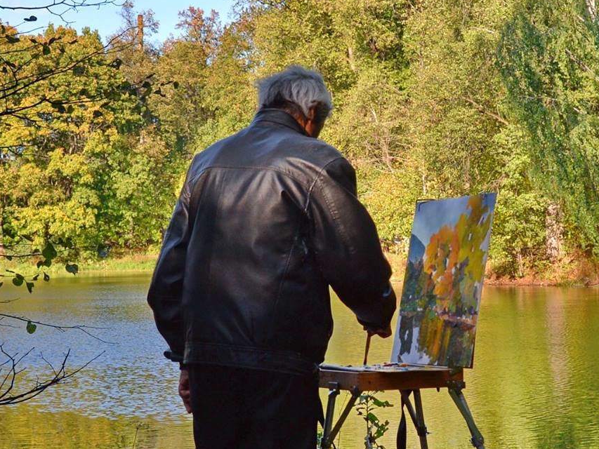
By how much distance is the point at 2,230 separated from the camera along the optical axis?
4138mm

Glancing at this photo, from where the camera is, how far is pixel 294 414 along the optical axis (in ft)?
10.0

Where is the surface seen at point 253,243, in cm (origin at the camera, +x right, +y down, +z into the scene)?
(-12, 5, 308)

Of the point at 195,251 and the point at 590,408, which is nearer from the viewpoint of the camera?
the point at 195,251

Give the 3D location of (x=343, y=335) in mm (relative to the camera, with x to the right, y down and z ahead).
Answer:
(726, 1845, 19088)

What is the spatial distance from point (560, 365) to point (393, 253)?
18196 mm

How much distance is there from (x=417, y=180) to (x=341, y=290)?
83.7 ft

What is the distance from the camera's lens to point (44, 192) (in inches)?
1529

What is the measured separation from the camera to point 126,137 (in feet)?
132

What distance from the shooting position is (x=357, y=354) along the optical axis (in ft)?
52.0

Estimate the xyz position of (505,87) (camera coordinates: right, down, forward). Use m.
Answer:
(4.07, -2.71, 22.54)

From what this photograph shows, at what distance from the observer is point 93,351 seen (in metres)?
17.1

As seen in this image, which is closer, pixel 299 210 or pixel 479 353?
pixel 299 210

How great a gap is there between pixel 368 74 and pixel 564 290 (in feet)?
27.8

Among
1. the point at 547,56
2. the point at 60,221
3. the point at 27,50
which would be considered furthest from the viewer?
the point at 60,221

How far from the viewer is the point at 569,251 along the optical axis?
90.0 ft

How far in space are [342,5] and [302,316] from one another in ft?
102

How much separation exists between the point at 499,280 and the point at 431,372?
2577 cm

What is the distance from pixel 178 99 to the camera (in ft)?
141

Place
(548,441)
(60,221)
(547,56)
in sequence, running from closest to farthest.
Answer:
(548,441) < (547,56) < (60,221)

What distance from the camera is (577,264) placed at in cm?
2710

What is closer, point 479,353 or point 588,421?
point 588,421

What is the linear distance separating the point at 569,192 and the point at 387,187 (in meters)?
7.42
